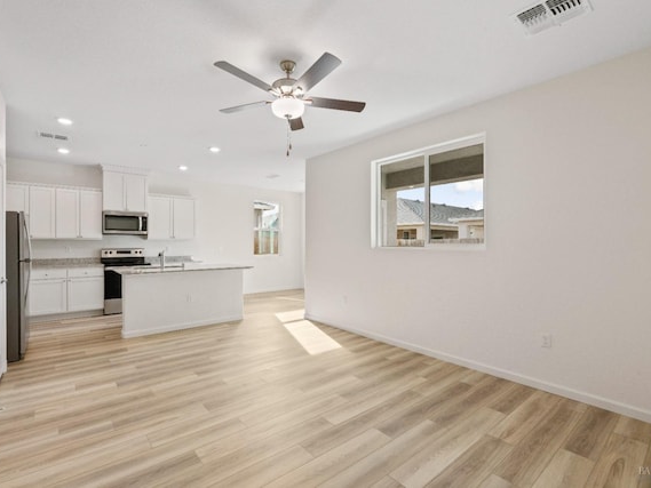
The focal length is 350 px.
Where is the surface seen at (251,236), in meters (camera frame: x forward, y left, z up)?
(8.26, 1.78, 0.19)

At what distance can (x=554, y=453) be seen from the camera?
7.20ft

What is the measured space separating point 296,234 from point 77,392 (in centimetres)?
671

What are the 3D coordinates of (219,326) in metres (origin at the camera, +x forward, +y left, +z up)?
(5.09, 1.57, -1.21)

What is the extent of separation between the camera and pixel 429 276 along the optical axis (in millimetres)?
3907

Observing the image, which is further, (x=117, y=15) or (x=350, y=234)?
(x=350, y=234)

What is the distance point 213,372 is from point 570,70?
159 inches

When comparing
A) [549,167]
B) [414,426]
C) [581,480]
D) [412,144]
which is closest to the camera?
[581,480]

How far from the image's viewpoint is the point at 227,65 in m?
2.24

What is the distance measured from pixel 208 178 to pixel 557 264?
6289mm

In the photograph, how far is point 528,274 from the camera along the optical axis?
3.16 m

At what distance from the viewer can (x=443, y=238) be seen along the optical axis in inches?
156

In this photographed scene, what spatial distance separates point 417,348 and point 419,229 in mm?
1374

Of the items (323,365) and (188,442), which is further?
(323,365)

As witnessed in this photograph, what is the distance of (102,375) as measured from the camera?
3198mm

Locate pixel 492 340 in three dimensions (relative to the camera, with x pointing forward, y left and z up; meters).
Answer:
(3.39, -1.59, -0.92)

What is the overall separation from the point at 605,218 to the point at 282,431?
113 inches

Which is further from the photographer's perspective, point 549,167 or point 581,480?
point 549,167

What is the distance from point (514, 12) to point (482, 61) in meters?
0.55

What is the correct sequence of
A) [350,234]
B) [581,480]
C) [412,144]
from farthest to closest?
[350,234]
[412,144]
[581,480]

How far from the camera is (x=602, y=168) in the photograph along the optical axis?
9.07ft

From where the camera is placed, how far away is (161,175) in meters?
6.82

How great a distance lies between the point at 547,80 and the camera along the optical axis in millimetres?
3024
